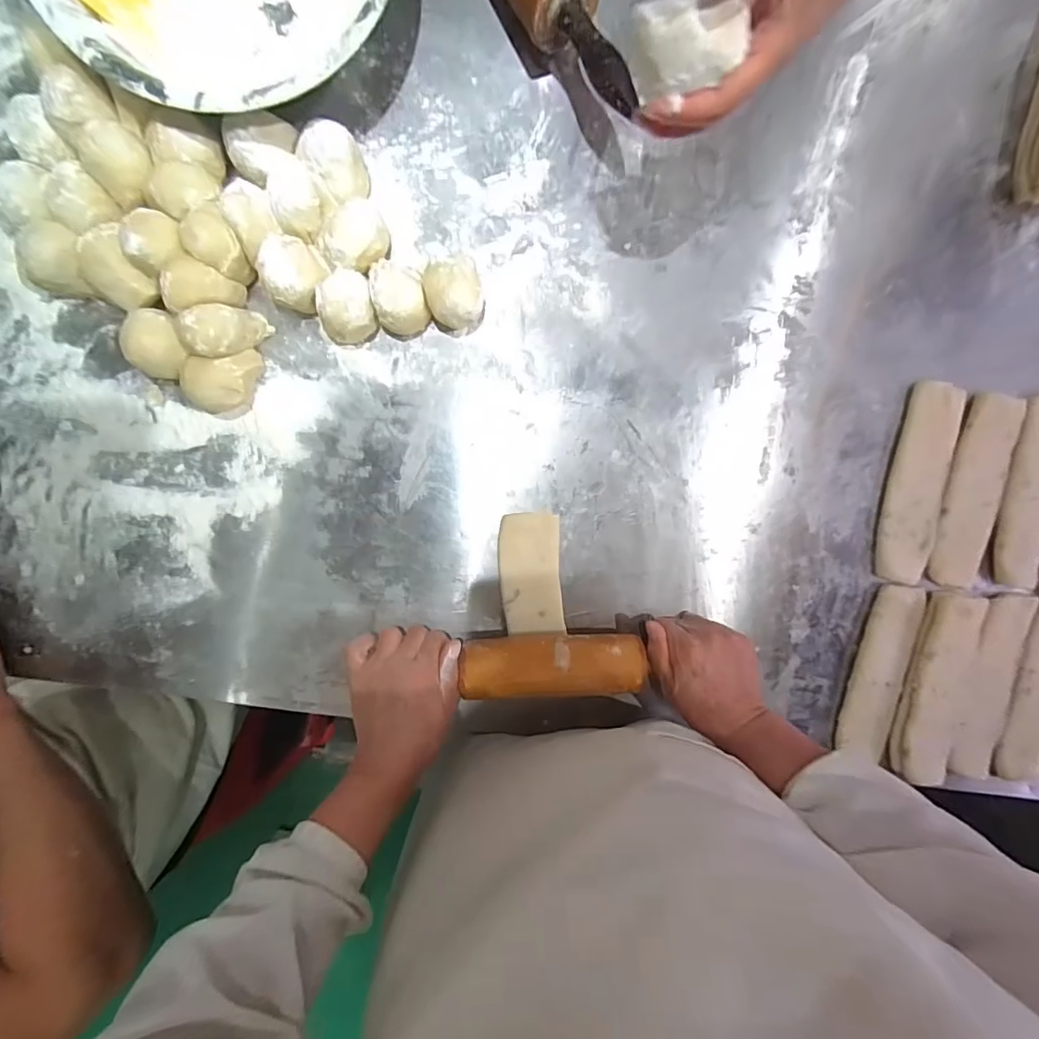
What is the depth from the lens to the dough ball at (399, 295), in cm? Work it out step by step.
Opposite edges: (385, 260), (408, 339)
Physical size across the line of sight ~ 7.2 cm
Apparent size = sqrt((408 - 385)**2 + (339 - 260)**2) = 82 px
Focal length ~ 510 px
Distance from the camera = focal length * physical size / apparent size = 510 * 7.2 / 82 = 44.8 cm
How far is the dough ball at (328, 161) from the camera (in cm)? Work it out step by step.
Opposite edges: (305, 126), (367, 198)
Physical size across the line of sight ~ 8.1 cm
Apparent size = sqrt((367 - 305)**2 + (198 - 126)**2) = 95 px
Distance from the camera = focal length * physical size / apparent size = 510 * 8.1 / 95 = 43.5 cm
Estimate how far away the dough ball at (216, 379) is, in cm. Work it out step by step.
Opposite edges: (178, 376), (262, 375)
Physical size across the line of sight ~ 7.4 cm
Apparent size = sqrt((262 - 178)**2 + (376 - 375)**2) = 84 px
Distance from the camera = focal length * physical size / apparent size = 510 * 7.4 / 84 = 44.9 cm
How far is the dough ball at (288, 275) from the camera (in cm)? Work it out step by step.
Opposite edges: (258, 250), (328, 274)
Physical size across the line of sight ~ 6.4 cm
Apparent size = sqrt((328 - 258)**2 + (274 - 250)**2) = 74 px
Distance from the camera = focal length * physical size / apparent size = 510 * 6.4 / 74 = 44.1 cm
